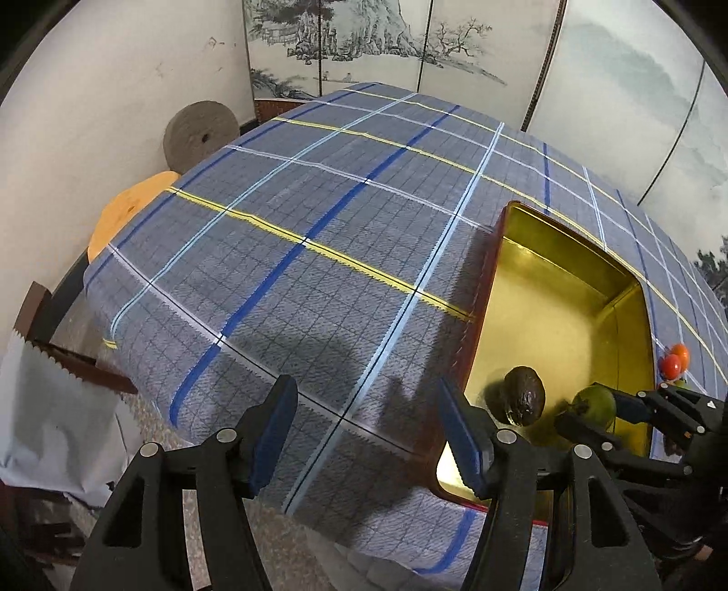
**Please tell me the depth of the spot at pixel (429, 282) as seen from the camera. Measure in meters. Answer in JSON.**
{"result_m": 0.218}

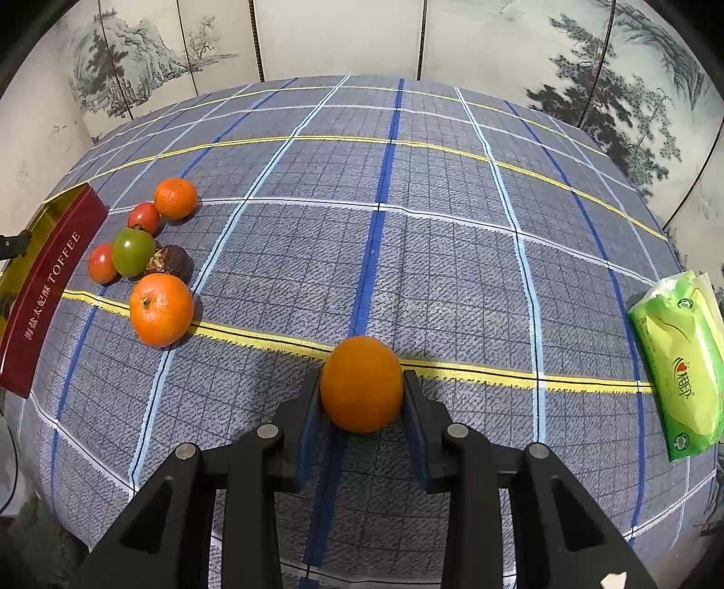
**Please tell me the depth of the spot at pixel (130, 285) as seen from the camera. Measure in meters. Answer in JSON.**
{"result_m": 0.156}

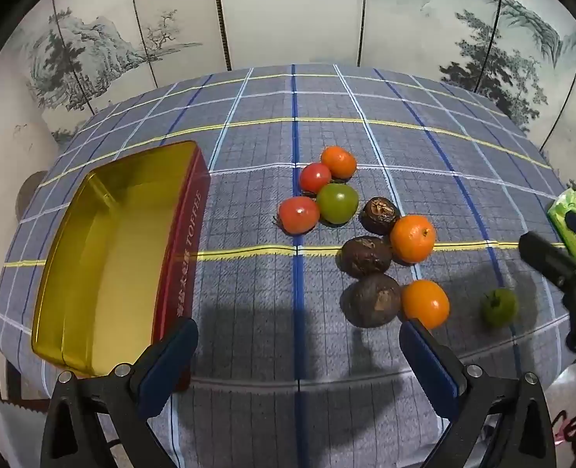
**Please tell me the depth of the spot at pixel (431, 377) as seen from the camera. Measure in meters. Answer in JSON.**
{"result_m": 0.066}

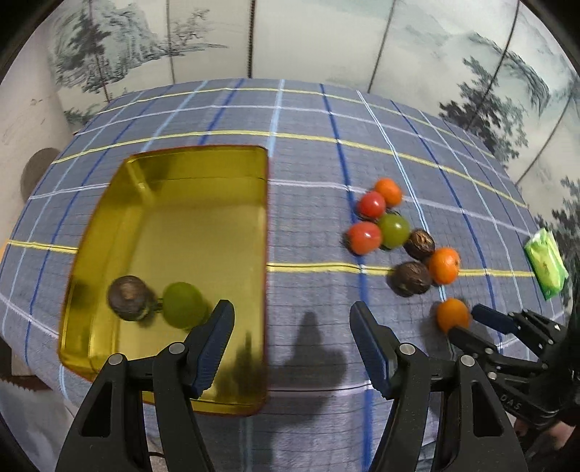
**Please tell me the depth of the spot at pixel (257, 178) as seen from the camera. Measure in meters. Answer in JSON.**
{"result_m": 0.252}

